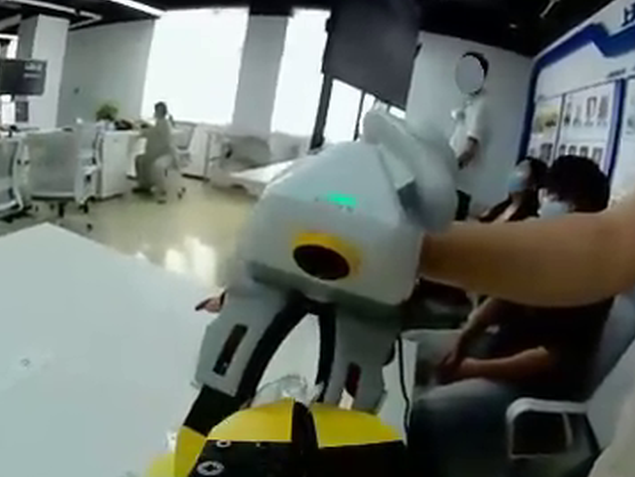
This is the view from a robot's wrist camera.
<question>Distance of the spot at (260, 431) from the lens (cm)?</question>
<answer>9.1 cm</answer>
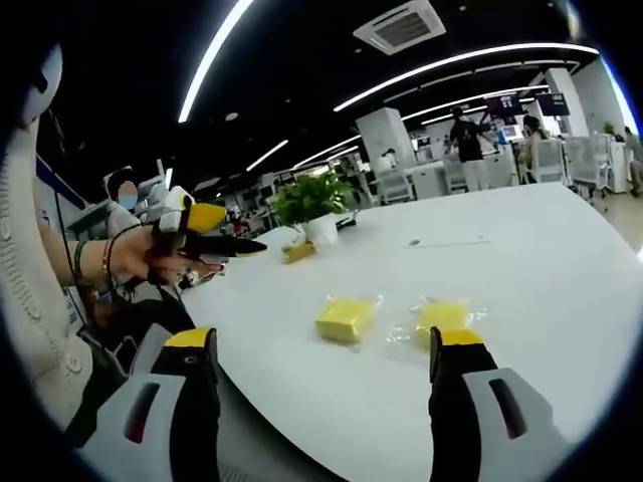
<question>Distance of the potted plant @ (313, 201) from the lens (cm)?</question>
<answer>84.9 cm</answer>
